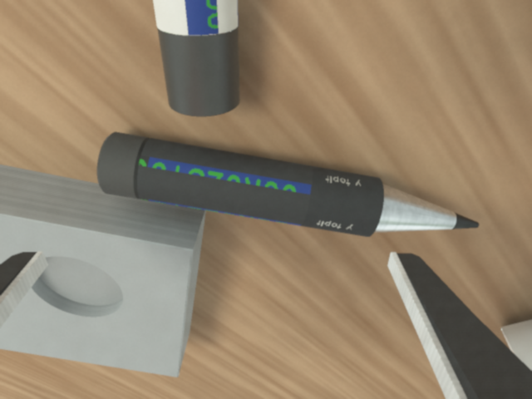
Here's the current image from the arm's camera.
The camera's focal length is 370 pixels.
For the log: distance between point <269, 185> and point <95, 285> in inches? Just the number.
3.1
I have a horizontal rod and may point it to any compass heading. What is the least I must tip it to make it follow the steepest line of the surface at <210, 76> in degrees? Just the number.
24
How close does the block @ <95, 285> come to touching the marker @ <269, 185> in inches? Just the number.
0.3
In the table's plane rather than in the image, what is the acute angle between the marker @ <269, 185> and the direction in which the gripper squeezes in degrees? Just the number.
9
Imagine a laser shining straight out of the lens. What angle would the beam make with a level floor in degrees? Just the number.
52
